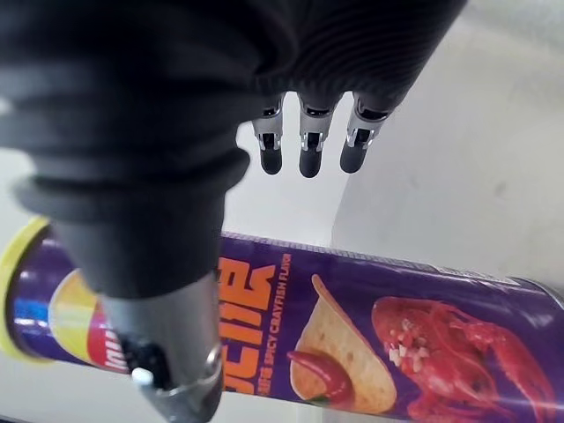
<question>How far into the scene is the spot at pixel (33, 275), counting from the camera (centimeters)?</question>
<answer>8.6 cm</answer>
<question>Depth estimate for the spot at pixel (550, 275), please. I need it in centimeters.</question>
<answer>13.6 cm</answer>
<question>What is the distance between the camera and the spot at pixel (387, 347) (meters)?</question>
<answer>0.087 m</answer>
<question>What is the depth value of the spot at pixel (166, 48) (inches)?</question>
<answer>1.6 in</answer>
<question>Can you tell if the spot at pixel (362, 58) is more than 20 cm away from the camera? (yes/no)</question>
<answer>No</answer>
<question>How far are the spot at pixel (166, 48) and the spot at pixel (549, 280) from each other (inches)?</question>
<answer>7.6 in</answer>
